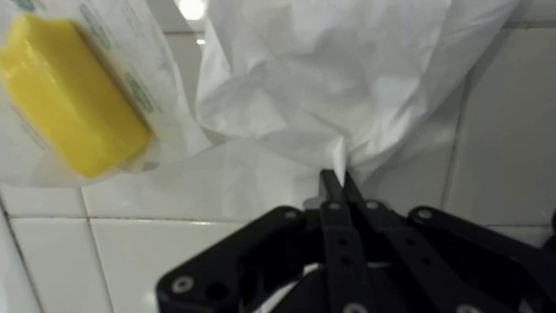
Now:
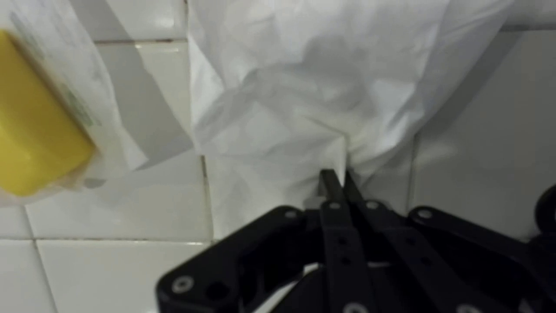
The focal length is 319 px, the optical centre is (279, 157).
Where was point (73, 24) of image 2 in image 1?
[145, 16]
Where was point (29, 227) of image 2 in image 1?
[84, 206]
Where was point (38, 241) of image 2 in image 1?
[91, 220]
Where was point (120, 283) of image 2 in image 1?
[167, 260]
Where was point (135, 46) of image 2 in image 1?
[194, 37]
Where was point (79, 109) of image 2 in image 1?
[141, 96]
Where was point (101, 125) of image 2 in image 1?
[162, 112]
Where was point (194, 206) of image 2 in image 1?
[241, 189]
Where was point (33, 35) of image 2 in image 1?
[102, 26]
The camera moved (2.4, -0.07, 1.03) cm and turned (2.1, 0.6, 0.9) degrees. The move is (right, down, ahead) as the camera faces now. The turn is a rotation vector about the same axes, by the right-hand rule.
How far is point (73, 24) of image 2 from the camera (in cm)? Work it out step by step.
Match in image 1: (145, 16)
Lens distortion: small
With the camera's turn undone = (145, 16) rotated by (-2.1, -0.6, -0.9) degrees = (141, 31)
Shift in x = 141 − 73 = 68 px
Pixels from centre = 141 − 279 = -138 px
Depth = (focal length × move right − pixels from centre × move ahead) / shift = (319 × 2.4 − (-138) × 1.03) / 68 = (765.6 − (-142.14)) / 68 = 907.74 / 68 = 13.3 cm
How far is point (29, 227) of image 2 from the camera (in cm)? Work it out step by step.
Match in image 1: (84, 206)
Lens distortion: small
With the camera's turn undone = (84, 206) rotated by (-2.1, -0.6, -0.9) degrees = (79, 222)
Shift in x = 79 − 29 = 50 px
Pixels from centre = 79 − 279 = -200 px
Depth = (focal length × move right − pixels from centre × move ahead) / shift = (319 × 2.4 − (-200) × 1.03) / 50 = (765.6 − (-206)) / 50 = 971.6 / 50 = 19.4 cm
